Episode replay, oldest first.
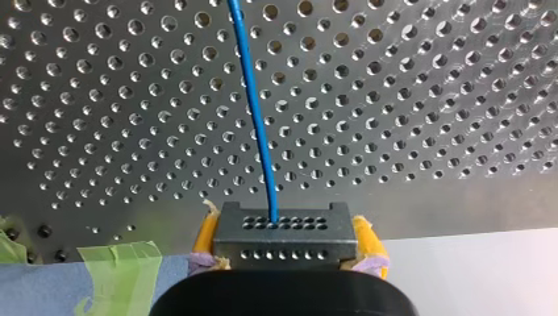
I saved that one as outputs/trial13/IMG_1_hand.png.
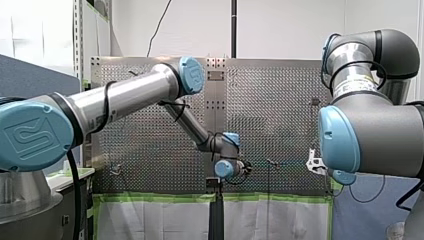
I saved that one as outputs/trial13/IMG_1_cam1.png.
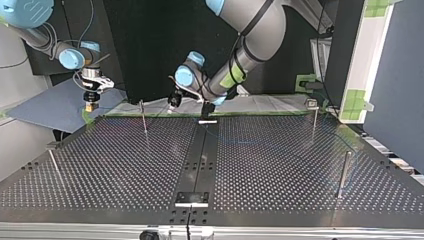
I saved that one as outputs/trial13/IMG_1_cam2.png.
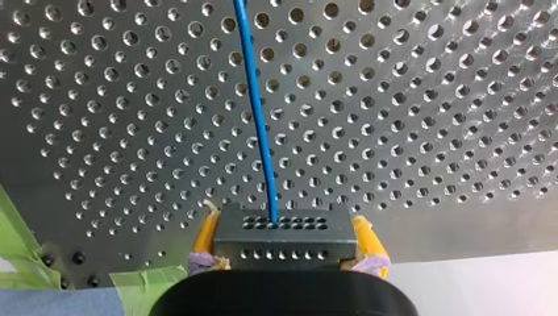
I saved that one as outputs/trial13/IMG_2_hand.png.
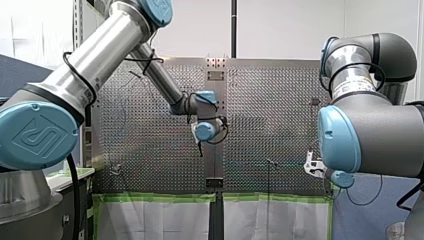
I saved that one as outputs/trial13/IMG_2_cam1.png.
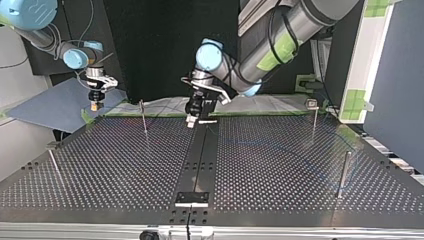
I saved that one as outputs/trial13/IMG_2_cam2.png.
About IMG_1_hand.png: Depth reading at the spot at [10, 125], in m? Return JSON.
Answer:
{"result_m": 0.274}
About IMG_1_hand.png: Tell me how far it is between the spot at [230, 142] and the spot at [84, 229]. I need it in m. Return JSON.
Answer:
{"result_m": 0.156}
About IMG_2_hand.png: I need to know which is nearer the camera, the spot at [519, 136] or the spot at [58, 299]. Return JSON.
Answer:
{"result": "spot at [519, 136]"}
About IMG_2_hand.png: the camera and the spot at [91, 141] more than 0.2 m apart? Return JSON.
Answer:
{"result": true}
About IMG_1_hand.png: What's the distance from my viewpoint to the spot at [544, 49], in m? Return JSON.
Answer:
{"result_m": 0.242}
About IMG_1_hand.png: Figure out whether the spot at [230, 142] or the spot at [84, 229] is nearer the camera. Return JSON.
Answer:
{"result": "spot at [230, 142]"}
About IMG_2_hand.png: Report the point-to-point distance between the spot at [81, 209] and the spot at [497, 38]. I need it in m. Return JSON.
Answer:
{"result_m": 0.317}
